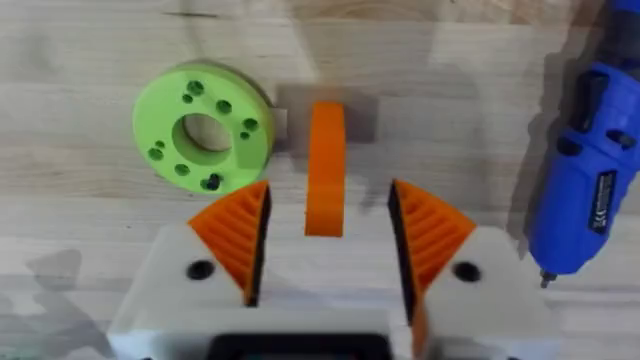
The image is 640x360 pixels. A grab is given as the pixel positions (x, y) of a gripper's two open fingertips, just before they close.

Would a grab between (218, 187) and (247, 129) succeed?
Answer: No

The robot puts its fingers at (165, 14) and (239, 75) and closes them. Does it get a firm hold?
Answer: No

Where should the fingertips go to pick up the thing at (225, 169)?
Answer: [[132, 77], [206, 125]]

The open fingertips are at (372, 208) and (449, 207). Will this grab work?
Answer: No

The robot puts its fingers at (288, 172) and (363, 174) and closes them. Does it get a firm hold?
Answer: Yes

